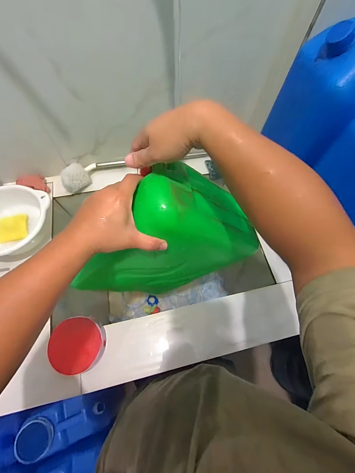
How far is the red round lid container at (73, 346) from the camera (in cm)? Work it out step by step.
Endpoints: (76, 316), (76, 375)
Actual size: about 13.2 cm
Size in the image = 375 - 316 = 59 px
Focal length: about 210 px
Distance = focal length * actual size / size in the image = 210 * 13.2 / 59 = 47.0 cm
